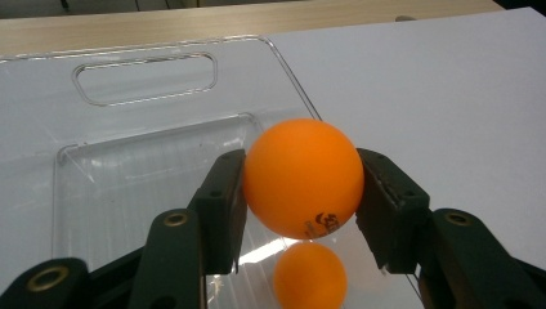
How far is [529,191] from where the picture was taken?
25.1cm

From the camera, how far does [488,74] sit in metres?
0.350

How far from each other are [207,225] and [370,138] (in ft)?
0.710

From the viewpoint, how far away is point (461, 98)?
0.312m

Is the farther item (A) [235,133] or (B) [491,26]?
(B) [491,26]

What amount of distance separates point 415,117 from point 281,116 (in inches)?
5.49

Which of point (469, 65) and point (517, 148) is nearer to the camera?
point (517, 148)

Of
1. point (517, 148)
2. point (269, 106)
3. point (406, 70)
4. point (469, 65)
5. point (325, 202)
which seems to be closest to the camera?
point (325, 202)

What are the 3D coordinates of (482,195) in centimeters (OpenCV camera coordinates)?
(18.1, 3.5, 24.1)

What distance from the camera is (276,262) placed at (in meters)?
0.184

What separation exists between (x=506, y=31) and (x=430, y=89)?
0.235m

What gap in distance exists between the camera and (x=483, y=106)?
31.1 centimetres

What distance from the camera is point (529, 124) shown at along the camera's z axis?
306 millimetres

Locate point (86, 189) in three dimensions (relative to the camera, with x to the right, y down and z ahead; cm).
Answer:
(-12.8, 2.4, 19.1)

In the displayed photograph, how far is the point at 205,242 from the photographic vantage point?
73 millimetres

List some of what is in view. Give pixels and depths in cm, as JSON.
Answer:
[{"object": "held orange ball", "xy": [303, 178], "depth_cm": 7.1}, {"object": "slot-shaped handle cutout", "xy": [144, 77], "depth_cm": 25.5}]

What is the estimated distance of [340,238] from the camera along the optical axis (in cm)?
19.8
